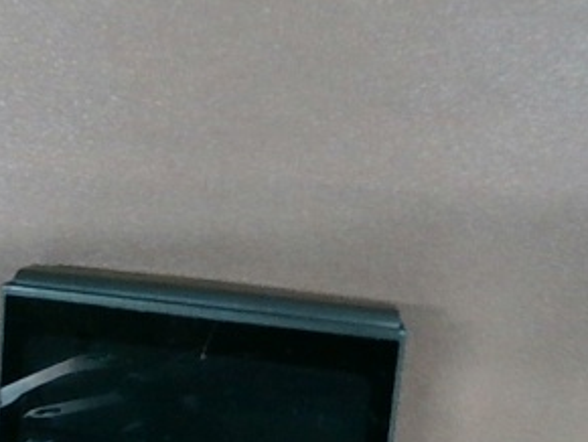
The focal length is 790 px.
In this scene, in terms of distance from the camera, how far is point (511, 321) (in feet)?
0.487

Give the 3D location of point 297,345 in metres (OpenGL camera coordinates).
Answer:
(0.000, -0.020, -0.129)

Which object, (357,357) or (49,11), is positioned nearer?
(357,357)

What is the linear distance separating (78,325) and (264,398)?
0.110 ft

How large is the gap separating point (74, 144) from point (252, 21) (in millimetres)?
42

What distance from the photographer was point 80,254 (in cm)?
15.2

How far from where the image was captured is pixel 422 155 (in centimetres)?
14.8

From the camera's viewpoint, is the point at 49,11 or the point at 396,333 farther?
the point at 49,11

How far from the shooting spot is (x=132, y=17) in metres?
0.150

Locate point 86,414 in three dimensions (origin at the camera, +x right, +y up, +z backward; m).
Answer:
(-0.035, -0.033, -0.133)

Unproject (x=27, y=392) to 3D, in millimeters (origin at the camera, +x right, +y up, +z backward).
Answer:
(-46, -29, -133)

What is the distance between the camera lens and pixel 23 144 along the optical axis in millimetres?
152

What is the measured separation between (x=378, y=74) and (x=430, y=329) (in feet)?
0.161

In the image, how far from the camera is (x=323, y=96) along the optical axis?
149mm

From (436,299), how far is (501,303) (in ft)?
0.040

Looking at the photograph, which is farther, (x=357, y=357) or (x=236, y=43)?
(x=236, y=43)

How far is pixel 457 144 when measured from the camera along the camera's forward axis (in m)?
0.147

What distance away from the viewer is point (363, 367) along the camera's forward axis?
129 millimetres

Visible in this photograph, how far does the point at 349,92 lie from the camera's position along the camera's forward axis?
5.83 inches

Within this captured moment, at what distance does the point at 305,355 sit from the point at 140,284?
3.2 centimetres
